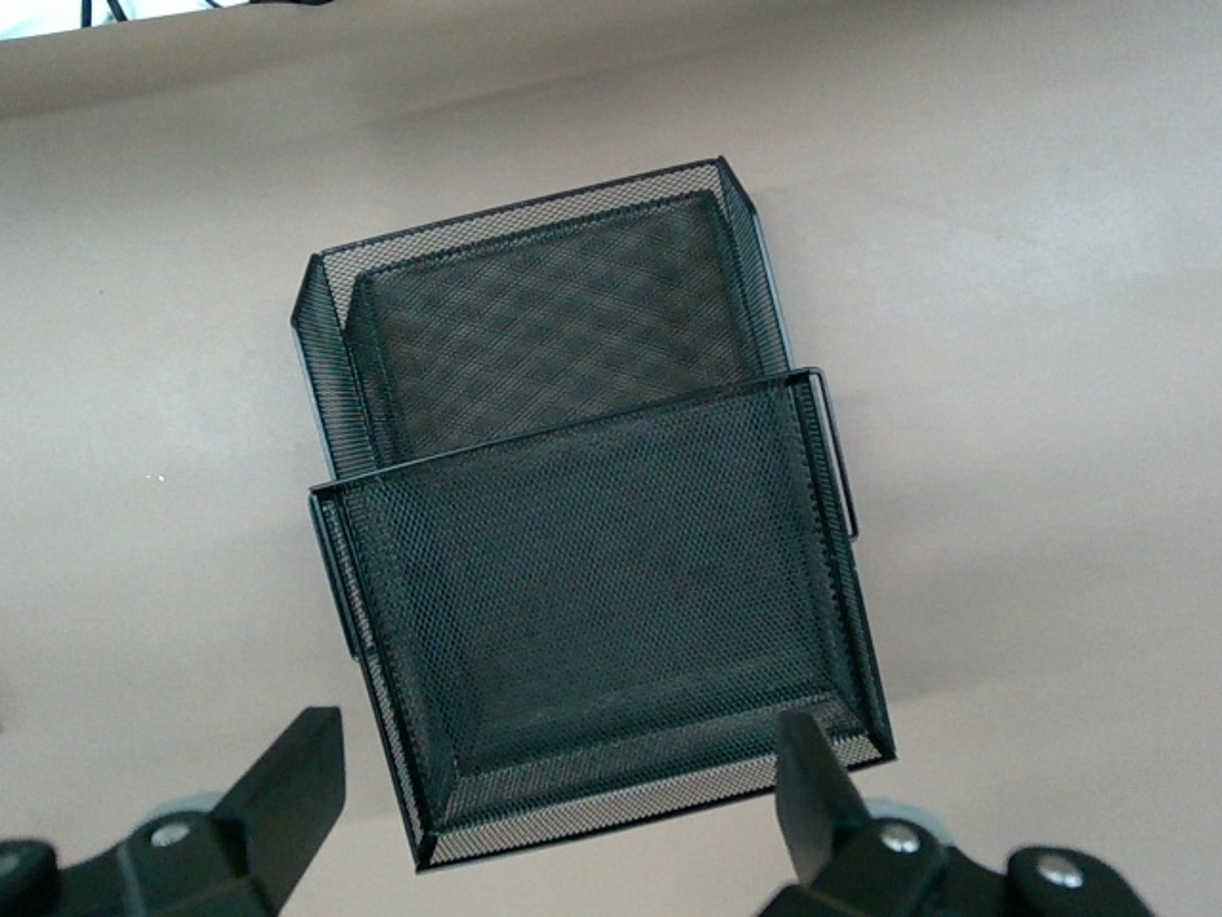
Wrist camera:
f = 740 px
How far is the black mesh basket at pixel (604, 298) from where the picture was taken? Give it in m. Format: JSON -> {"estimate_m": 0.499}
